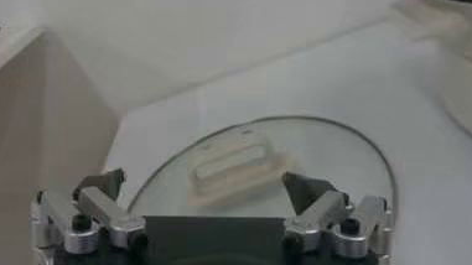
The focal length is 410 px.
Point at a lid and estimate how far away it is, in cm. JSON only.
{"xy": [218, 180], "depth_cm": 39.1}
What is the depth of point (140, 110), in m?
0.698
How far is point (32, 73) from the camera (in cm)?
70.0
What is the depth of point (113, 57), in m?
0.690
